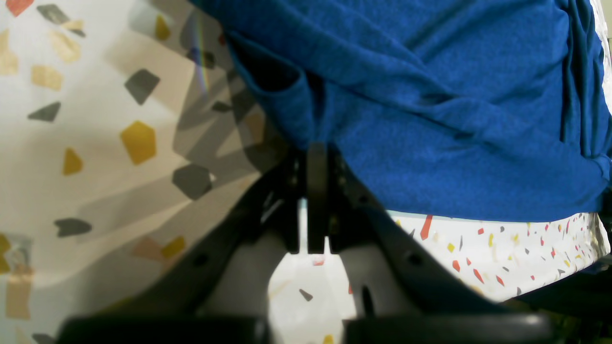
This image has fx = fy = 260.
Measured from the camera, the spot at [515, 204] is 23.3 cm away.
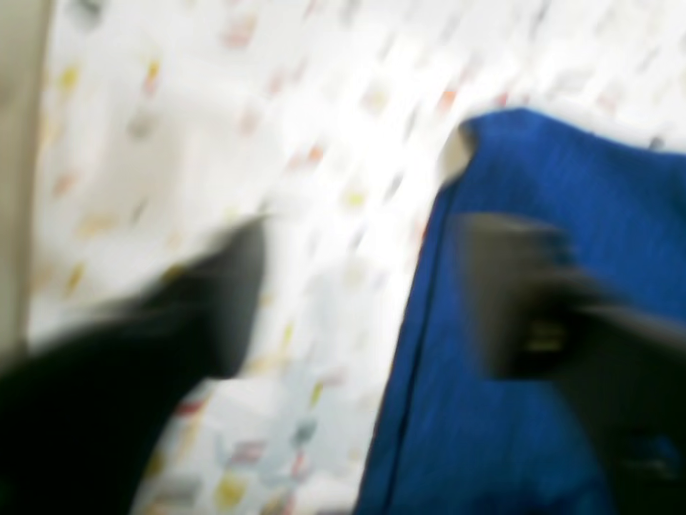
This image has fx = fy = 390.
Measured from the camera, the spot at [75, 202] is 17.8 cm away.
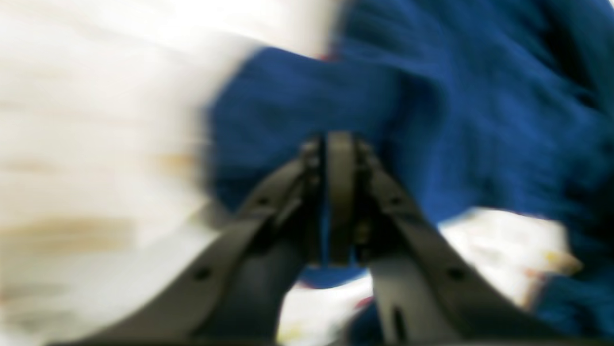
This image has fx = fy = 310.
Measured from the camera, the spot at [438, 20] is 19.7 cm away.
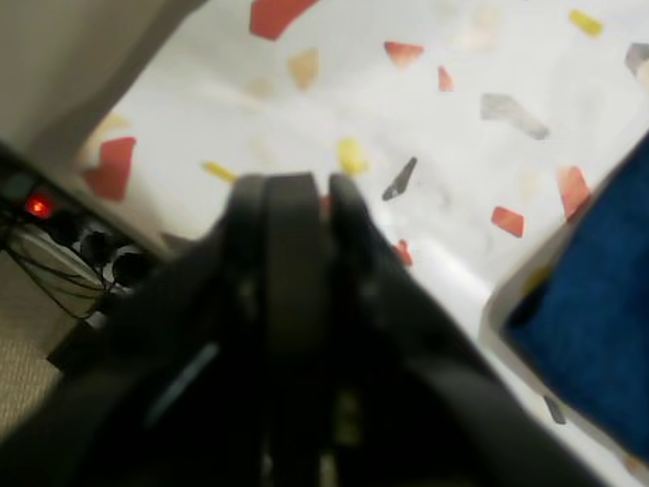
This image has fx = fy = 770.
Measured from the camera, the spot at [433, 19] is 18.5 cm away.
